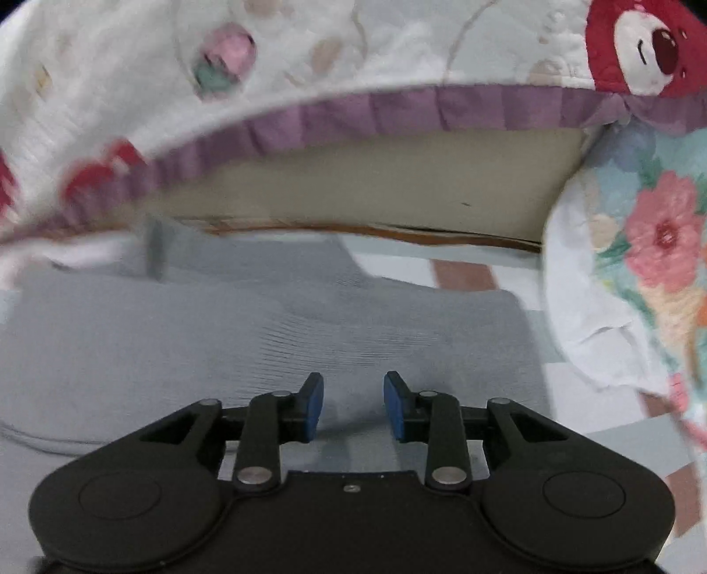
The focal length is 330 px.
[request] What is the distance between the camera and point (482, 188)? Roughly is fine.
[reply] around 0.32 m
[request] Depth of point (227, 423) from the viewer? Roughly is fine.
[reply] around 0.08 m
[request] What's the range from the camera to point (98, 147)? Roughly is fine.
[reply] around 0.27 m
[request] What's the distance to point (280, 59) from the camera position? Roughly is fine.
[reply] around 0.23 m
